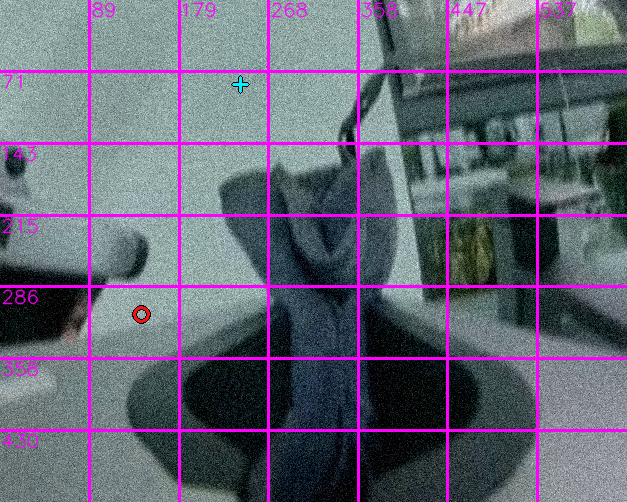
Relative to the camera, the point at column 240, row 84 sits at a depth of 11.3 inches.
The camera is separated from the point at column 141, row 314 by 15.3 inches.
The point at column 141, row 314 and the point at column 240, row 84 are 12.9 inches apart.
